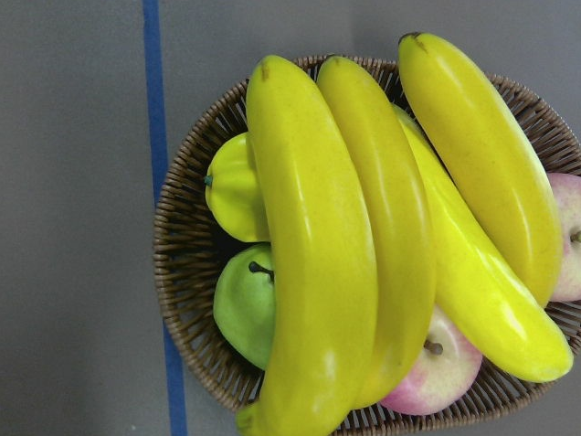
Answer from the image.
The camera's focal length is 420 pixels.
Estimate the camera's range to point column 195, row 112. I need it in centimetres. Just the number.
27.6

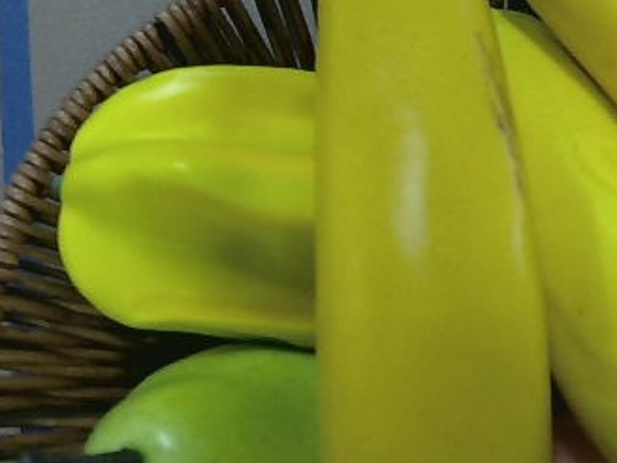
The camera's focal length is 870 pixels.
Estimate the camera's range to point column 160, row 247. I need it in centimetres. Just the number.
19.6

